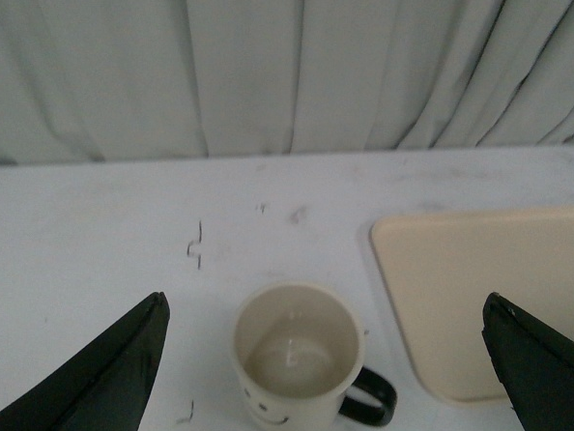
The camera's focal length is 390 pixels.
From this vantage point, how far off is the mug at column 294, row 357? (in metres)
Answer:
0.345 m
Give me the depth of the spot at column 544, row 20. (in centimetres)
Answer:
42.2 cm
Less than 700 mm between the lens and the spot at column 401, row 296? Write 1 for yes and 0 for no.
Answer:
1
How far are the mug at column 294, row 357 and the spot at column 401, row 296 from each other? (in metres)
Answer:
0.128 m
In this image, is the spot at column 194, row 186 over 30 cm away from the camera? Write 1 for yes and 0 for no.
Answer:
1
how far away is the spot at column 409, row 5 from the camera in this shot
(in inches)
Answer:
16.1 in
